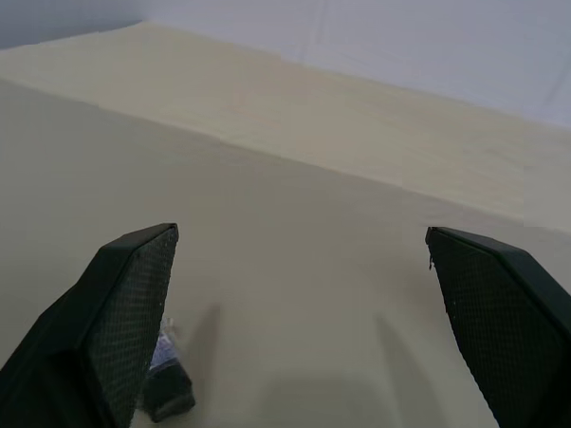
> Give an estimate of the distance between the surface at column 461, row 208 and the surface at column 131, row 294. Answer in mm. Digits only.
264
> Give an estimate of the distance between the surface at column 211, row 420 and the surface at column 138, row 384. Answer in mm. Digits only.
48
> Give an estimate of the distance between the surface at column 92, row 295 and the surface at column 126, row 406. Answer in mm. Digits only.
23
> Report the depth value at the surface at column 461, row 208. Answer in mm. Digits only.
279
> Depth estimate for the surface at column 211, row 420, please. Answer in mm. Digits only.
113
> what depth is the surface at column 126, row 406 at
Answer in mm. Digits only.
70
